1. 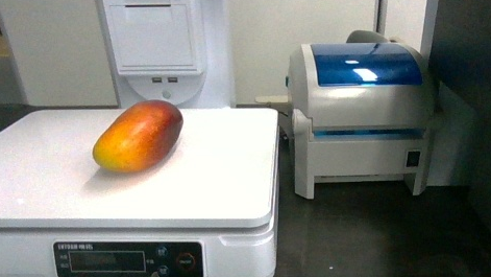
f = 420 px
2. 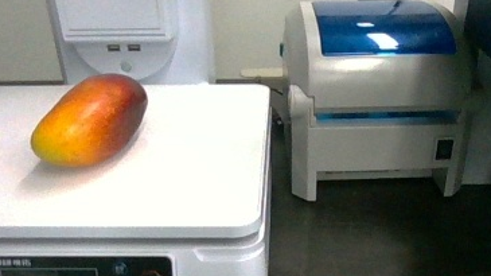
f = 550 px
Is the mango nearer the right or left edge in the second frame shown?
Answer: Left
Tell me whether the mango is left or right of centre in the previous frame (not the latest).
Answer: Left
